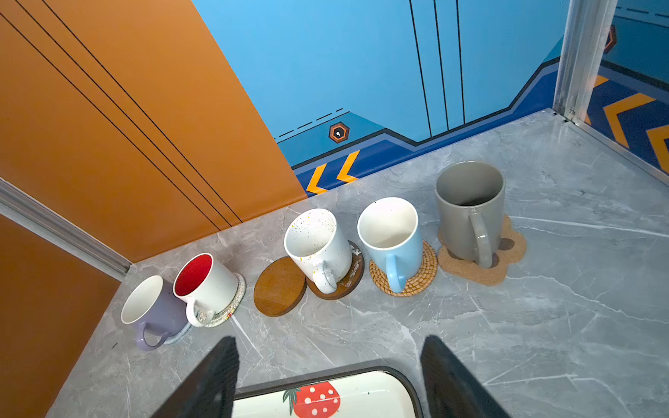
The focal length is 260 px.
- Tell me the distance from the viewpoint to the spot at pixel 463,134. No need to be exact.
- 579 millimetres.
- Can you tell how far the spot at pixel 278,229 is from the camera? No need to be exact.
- 605 millimetres.
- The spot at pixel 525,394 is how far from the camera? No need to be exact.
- 279 millimetres.
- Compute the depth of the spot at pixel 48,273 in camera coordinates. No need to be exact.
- 623 millimetres.
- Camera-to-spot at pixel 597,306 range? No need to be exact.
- 301 millimetres.
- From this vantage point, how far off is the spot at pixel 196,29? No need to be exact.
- 420 millimetres.
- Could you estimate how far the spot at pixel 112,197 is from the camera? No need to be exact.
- 630 millimetres.
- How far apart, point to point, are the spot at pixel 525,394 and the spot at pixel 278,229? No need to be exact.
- 486 millimetres.
